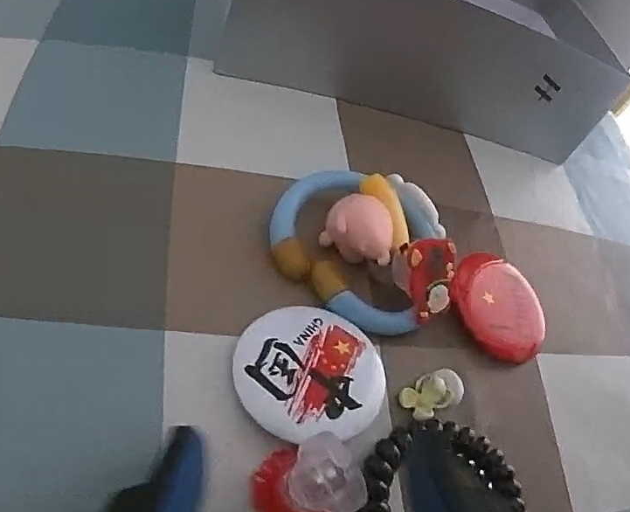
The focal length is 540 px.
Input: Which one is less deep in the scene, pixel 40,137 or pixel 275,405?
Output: That's pixel 275,405.
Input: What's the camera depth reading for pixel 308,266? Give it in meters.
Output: That's 0.16 meters.
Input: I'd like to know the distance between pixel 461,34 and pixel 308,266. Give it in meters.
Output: 0.11 meters or so.
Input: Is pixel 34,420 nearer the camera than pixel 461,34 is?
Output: Yep
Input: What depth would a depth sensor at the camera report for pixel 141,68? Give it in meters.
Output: Looks like 0.20 meters.
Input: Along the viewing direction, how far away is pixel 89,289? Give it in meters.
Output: 0.14 meters.
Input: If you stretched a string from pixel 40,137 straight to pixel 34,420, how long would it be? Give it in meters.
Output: ~0.10 meters
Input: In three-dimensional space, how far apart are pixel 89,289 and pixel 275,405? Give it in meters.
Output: 0.06 meters or so.
